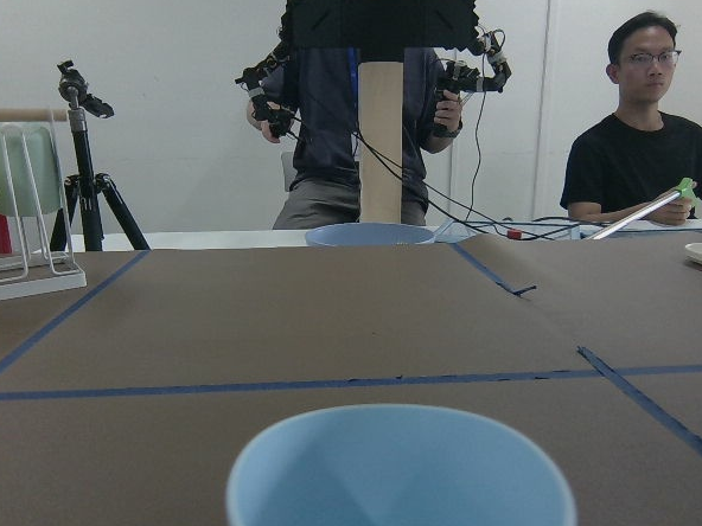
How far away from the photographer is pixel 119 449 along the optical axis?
275 mm

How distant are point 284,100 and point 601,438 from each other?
1618 mm

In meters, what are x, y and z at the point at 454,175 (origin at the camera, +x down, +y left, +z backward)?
(-0.421, -0.501, -2.682)

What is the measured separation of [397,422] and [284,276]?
0.398 metres

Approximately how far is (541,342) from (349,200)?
1.196 m

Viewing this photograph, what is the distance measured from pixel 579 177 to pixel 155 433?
1.749m

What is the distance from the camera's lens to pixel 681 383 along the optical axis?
1.118 feet

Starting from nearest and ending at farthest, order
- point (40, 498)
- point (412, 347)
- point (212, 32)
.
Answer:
point (40, 498)
point (412, 347)
point (212, 32)

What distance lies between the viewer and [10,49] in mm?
2318

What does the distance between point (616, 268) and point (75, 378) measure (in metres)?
0.537

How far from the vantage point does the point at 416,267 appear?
621 mm

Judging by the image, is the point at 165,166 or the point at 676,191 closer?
the point at 676,191

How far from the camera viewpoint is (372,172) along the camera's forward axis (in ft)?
4.267

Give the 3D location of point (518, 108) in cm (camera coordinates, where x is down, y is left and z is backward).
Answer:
(-73.3, -79.5, -264.0)

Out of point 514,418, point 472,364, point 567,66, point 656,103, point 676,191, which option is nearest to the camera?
point 514,418

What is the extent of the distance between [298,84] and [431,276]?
1.273 metres

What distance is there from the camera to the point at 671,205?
1.414 meters

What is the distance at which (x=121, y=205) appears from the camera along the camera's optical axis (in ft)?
2.877

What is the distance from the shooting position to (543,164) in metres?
2.721

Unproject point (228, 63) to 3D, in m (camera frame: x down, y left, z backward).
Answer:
(-0.878, 0.540, -2.438)

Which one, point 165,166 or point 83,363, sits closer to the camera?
point 83,363

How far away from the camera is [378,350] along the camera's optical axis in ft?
1.297

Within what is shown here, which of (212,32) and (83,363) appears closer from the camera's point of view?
(83,363)
